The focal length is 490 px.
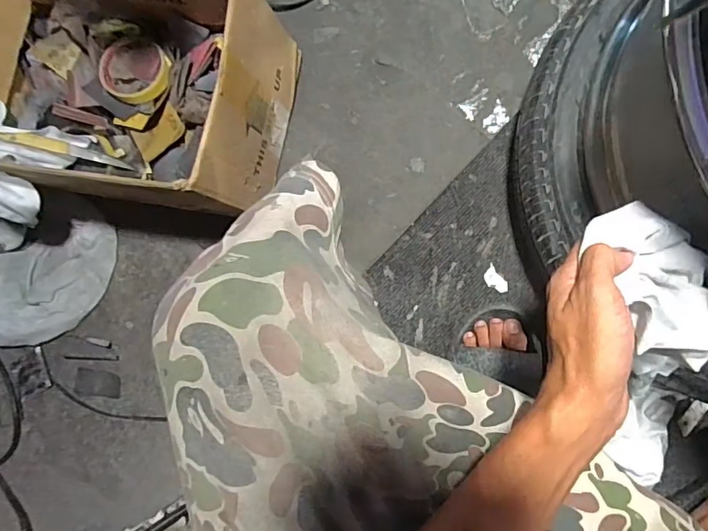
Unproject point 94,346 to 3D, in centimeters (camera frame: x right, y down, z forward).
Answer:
(-36.9, 11.7, 74.7)

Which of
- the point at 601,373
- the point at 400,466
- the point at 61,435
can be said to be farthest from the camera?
the point at 61,435

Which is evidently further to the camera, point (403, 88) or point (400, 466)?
point (403, 88)

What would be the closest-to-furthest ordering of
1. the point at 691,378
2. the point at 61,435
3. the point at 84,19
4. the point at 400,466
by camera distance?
the point at 400,466, the point at 691,378, the point at 84,19, the point at 61,435

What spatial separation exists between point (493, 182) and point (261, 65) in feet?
1.037

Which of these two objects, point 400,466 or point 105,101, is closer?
point 400,466

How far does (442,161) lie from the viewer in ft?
2.124

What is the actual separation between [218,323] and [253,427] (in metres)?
0.057

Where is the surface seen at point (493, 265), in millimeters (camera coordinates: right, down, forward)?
(182, 0, 626)

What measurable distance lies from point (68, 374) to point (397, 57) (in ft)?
2.120

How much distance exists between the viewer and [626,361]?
266mm

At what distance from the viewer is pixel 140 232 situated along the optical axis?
2.428 ft

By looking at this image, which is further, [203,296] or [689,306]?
[689,306]

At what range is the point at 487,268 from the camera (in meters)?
0.628

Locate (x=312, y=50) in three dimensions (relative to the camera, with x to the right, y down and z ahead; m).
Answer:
(-0.055, -0.297, 0.688)

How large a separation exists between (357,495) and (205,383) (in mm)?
106

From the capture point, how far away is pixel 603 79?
1.542ft

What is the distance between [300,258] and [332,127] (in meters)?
0.435

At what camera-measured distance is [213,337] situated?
0.257 m

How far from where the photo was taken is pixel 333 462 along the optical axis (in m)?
0.273

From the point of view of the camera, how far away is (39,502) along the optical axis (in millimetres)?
744

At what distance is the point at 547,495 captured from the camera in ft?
0.872

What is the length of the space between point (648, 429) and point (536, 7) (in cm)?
54.9
